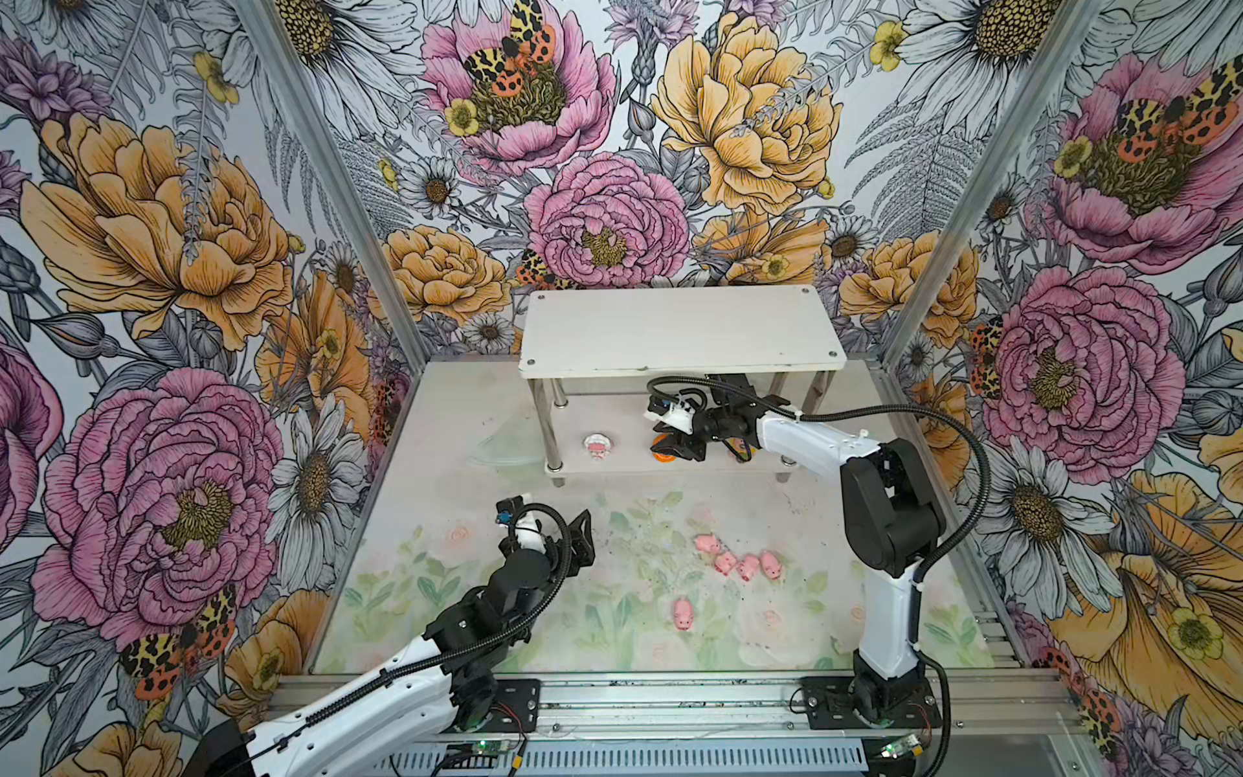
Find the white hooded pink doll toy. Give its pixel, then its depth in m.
(597, 445), 0.922 m
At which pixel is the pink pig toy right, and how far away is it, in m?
(768, 561), 0.883 m
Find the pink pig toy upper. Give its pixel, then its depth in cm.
(708, 543), 90.0 cm
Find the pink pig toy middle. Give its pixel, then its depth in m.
(748, 566), 0.870 m
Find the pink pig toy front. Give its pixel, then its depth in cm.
(683, 612), 82.6 cm
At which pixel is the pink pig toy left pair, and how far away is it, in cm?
(724, 563), 87.4 cm
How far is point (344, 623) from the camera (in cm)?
82.9
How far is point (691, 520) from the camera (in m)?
0.954
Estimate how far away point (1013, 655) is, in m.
0.830
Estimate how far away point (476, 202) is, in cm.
95.7
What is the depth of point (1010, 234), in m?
0.888
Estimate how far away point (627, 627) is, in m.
0.831
